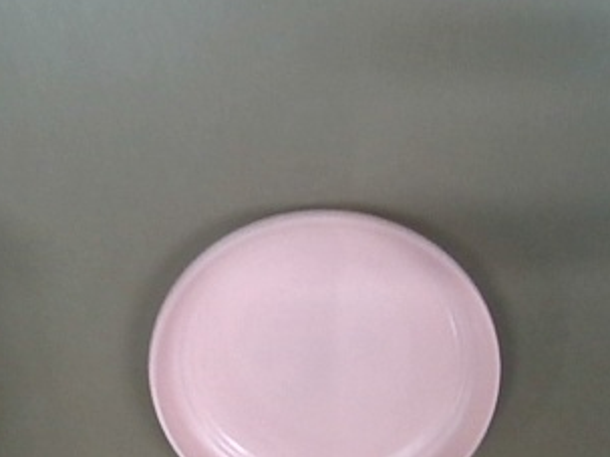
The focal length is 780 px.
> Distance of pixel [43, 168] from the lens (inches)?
16.9 inches.
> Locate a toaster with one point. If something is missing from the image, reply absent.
absent
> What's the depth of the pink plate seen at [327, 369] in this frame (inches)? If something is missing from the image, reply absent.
18.1 inches.
